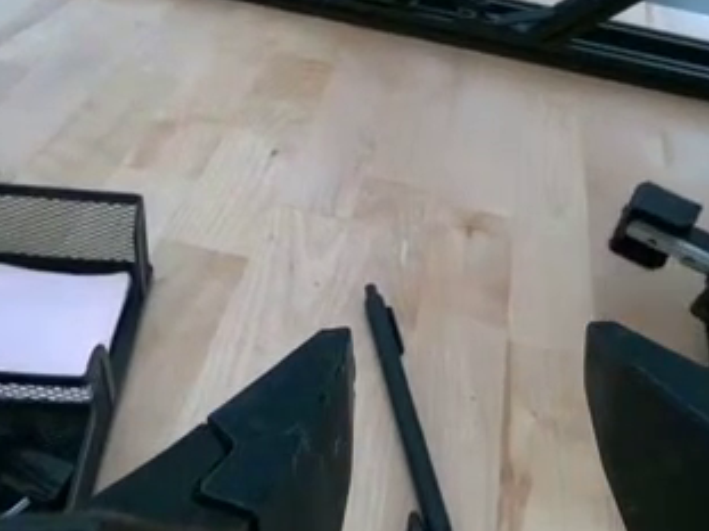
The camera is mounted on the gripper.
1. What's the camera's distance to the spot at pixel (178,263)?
about 15.2 inches
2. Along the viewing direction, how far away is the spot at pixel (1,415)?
about 11.7 inches
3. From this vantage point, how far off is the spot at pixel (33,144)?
about 17.3 inches
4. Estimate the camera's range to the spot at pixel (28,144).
about 17.3 inches
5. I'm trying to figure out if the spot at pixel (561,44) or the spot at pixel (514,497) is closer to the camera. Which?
the spot at pixel (514,497)
